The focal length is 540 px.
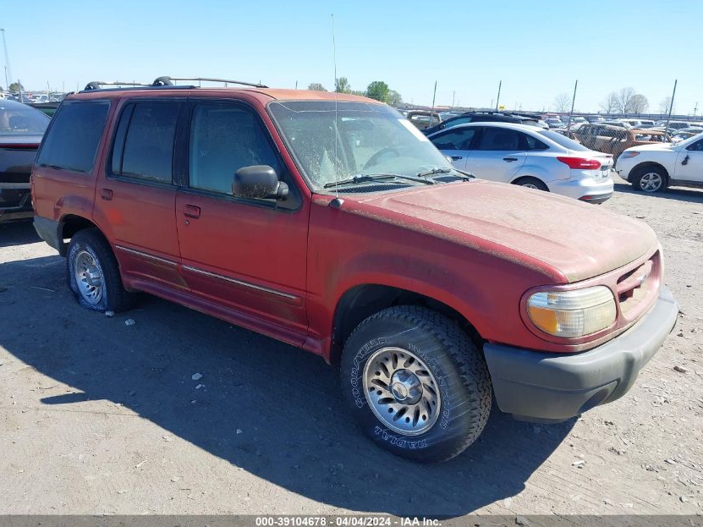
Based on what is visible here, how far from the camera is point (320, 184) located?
330 centimetres

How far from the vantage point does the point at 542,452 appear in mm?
3150

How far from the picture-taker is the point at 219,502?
269 cm

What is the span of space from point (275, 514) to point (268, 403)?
1.02 meters

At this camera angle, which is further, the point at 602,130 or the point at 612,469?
the point at 602,130

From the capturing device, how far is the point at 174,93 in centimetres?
407

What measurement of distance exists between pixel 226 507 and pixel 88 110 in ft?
12.2

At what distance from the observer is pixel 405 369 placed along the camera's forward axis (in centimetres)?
295

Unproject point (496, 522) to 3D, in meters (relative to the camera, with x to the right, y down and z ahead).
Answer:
(0.69, 1.24, 2.60)

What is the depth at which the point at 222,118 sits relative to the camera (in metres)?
3.73

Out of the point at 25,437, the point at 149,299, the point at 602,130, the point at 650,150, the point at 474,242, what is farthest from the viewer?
the point at 602,130

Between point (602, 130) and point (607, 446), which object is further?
point (602, 130)

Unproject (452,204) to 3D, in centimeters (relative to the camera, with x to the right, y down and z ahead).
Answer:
(60, -35, 323)

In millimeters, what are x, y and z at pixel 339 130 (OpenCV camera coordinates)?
(-81, -907, 3702)

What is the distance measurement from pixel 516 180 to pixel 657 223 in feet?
8.29

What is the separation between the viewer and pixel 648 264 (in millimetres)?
3237

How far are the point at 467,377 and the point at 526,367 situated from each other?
0.34m

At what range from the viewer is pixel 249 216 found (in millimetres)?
3455

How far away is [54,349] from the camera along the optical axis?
4240 mm

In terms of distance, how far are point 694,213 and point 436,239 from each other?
998cm

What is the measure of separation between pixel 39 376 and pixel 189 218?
1.55 meters

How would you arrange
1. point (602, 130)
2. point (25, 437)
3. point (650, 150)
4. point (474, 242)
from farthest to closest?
point (602, 130)
point (650, 150)
point (25, 437)
point (474, 242)

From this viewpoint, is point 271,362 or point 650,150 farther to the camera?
point 650,150
